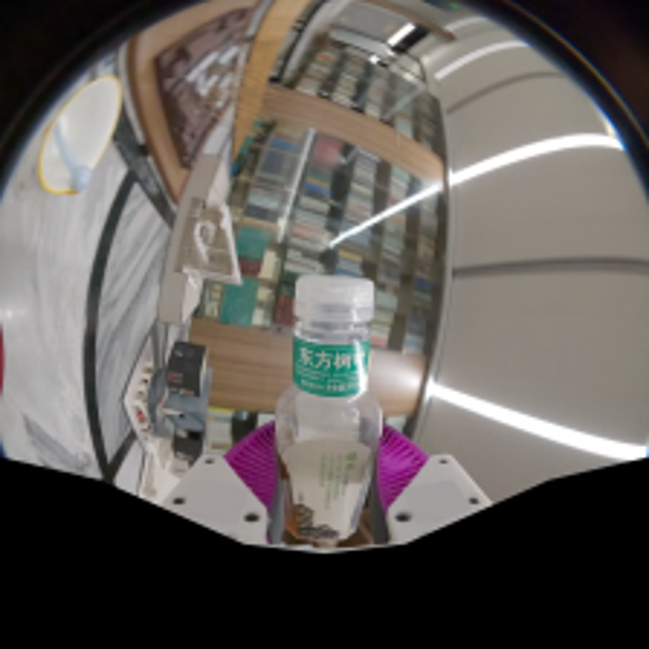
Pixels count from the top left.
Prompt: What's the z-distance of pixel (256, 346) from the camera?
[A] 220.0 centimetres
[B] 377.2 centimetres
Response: A

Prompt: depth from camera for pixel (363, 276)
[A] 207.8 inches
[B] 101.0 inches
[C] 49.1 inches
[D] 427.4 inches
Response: B

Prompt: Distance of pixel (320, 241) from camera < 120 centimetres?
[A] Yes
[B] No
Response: B

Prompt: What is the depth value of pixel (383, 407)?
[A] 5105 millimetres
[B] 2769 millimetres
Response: B

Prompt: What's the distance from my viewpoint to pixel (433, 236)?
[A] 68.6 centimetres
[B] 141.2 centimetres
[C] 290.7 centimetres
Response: C

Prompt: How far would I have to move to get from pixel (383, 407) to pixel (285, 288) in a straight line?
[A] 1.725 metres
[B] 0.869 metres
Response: A

